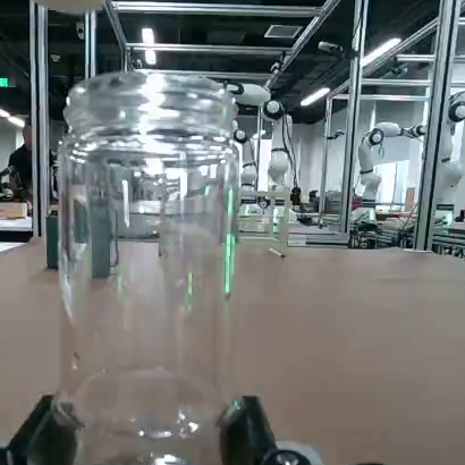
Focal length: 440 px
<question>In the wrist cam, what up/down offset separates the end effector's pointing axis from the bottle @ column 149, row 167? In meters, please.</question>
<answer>up 0.081</answer>
